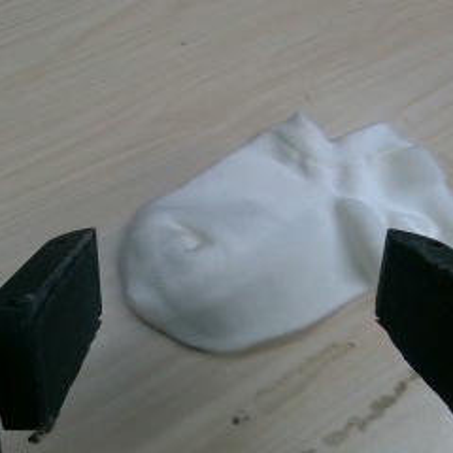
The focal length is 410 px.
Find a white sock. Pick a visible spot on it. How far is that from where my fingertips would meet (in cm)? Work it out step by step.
Where the fingertips would meet: at (241, 250), depth: about 11.2 cm
White sock: at (251, 250), depth: about 15.4 cm
Forward = object depth - fingertip depth = 15.4 - 11.2 = 4.2 cm
Right of the fingertips: about 0.8 cm
Down from the fingertips: about 0.3 cm
Straight-line distance = sqrt(forward^2 + right^2 + down^2) = sqrt(4.2^2 + 0.8^2 + 0.3^2) = 4.3 cm
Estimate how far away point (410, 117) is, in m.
0.208
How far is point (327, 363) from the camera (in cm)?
15.8
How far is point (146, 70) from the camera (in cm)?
21.2
